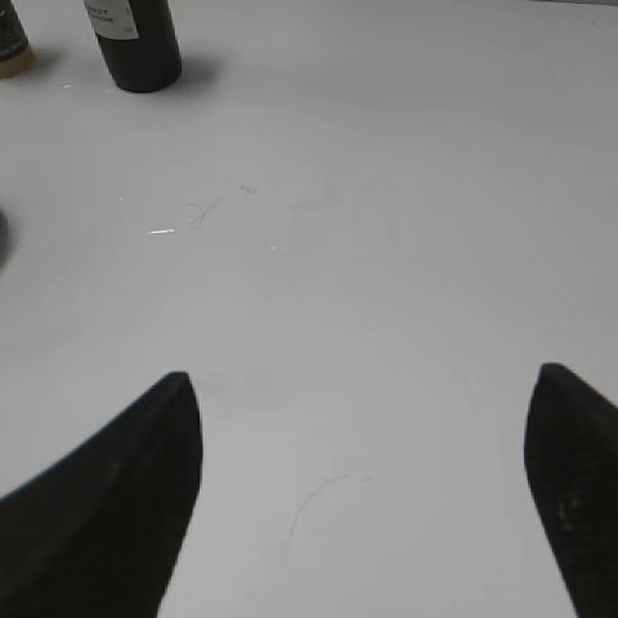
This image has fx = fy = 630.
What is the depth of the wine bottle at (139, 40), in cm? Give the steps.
Real size ≈ 5.8 cm
Edge pixels: (101, 50), (174, 32)
Size in the image = √((174 − 101)² + (50 − 32)²) = 75 px
Distance = focal length × real size ÷ size in the image = 630 × 5.8 ÷ 75 = 48.7 cm
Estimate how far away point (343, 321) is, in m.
0.380
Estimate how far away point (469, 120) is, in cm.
50.1
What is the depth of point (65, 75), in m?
0.534
